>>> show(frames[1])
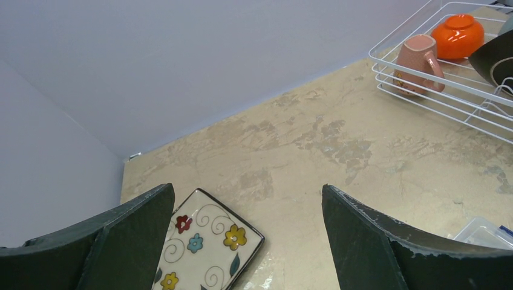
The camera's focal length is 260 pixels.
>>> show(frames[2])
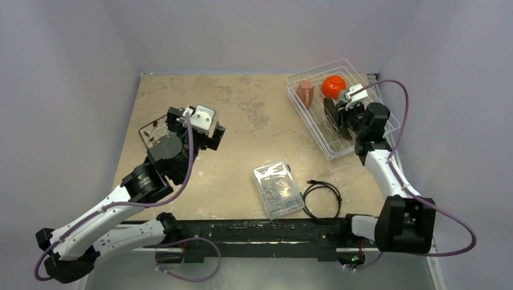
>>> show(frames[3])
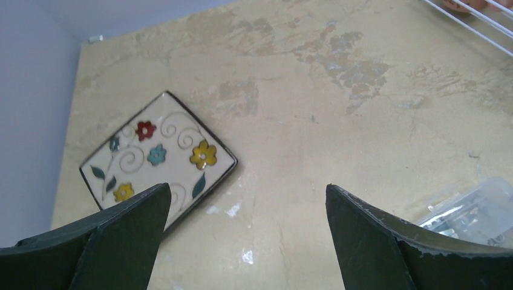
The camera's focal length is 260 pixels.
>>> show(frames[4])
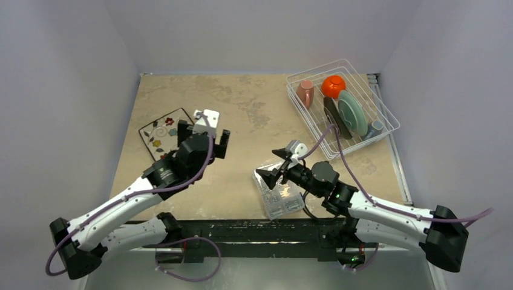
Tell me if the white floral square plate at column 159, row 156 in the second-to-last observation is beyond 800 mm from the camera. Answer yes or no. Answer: No.
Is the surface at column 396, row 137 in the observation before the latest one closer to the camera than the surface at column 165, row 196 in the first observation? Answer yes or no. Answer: No.
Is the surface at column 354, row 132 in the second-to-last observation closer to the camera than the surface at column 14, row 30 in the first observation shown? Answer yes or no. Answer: Yes.
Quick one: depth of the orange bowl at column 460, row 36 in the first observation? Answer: 559 mm.
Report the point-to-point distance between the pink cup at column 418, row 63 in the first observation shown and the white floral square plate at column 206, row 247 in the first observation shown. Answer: 548 mm.
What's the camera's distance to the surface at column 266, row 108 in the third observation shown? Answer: 450 mm.
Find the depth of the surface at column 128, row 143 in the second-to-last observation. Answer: 461 mm.
